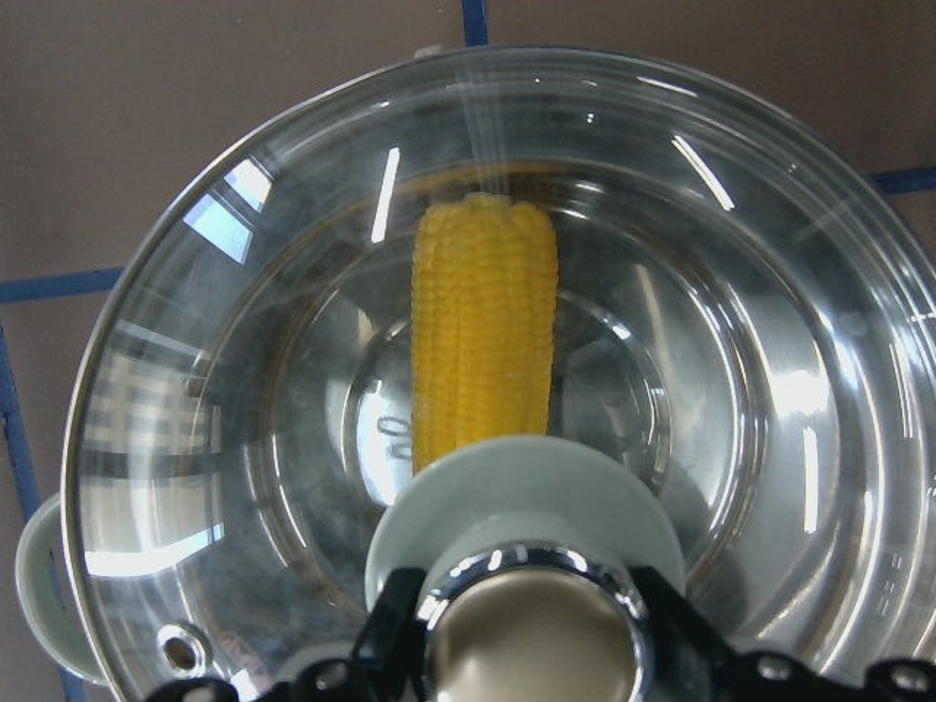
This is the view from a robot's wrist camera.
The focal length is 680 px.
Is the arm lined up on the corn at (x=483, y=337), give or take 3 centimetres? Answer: No.
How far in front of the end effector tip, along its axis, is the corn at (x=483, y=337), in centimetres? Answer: 6.6 centimetres.
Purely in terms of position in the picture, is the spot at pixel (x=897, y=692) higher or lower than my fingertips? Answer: Lower.
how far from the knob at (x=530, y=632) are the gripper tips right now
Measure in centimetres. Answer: 3.1 centimetres.
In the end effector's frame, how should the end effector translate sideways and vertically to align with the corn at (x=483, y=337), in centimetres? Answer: Left 0.8 centimetres, then up 5.8 centimetres.
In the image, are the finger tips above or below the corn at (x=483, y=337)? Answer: Below.
